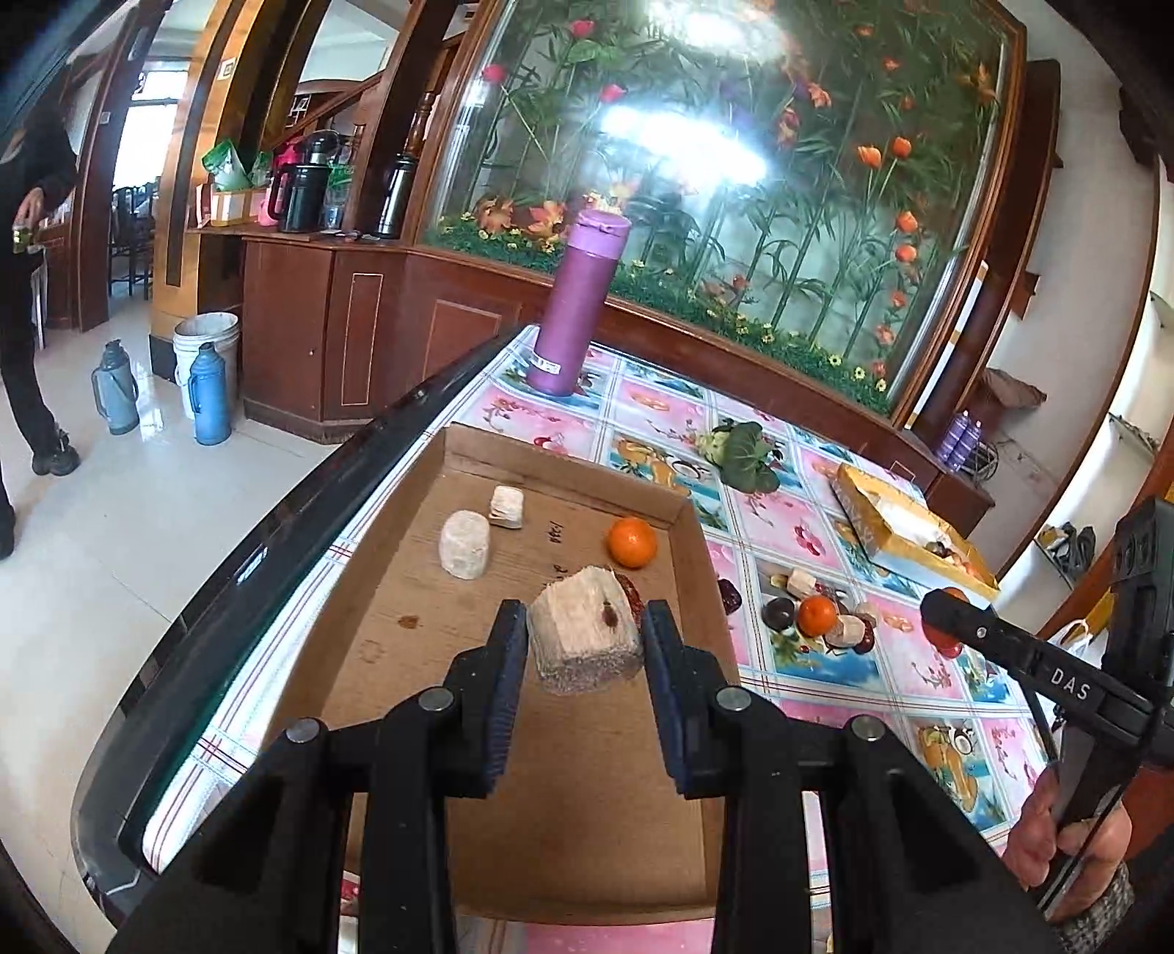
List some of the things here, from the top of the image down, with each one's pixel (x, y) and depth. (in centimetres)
black kettle: [296, 203], 99.7 cm
purple thermos bottle: [596, 239], 42.7 cm
blue thermos flask: [207, 382], 111.8 cm
purple thermos bottle: [960, 423], 124.1 cm
purple thermos bottle: [971, 438], 120.9 cm
orange fruit: [632, 542], 30.8 cm
orange fruit: [817, 615], 31.2 cm
brown cardboard box: [585, 823], 16.7 cm

